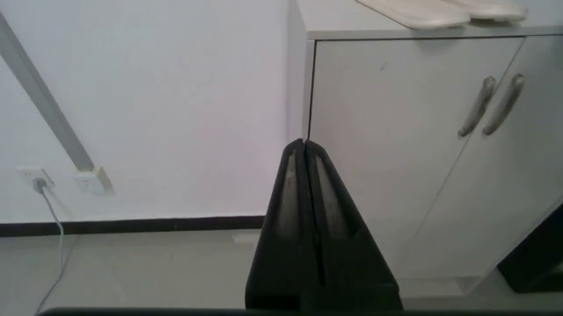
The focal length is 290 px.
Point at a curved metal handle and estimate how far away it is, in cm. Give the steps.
Pixel: (519, 80)
Endpoints: (488, 135), (523, 75)
Size in the image = sqrt((523 - 488)^2 + (135 - 75)^2) = 69 px
Actual size: about 7.9 cm
Depth = focal length * actual size / size in the image = 290 * 7.9 / 69 = 33.2 cm
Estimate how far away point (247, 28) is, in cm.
51.2
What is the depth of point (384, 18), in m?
0.303
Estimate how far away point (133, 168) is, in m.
0.700
